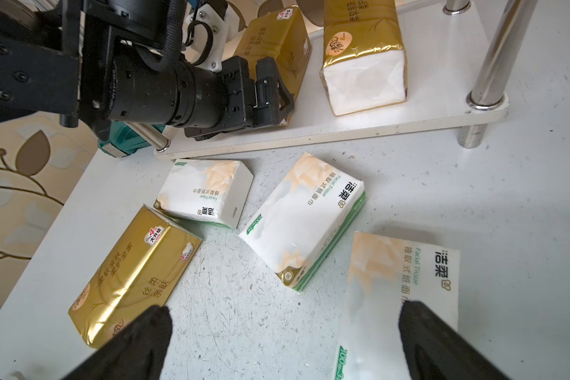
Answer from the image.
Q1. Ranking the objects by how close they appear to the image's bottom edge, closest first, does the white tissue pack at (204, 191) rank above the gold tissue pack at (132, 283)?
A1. no

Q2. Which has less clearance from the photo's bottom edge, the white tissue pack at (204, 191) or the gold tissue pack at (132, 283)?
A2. the gold tissue pack

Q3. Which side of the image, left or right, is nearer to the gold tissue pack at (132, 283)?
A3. left

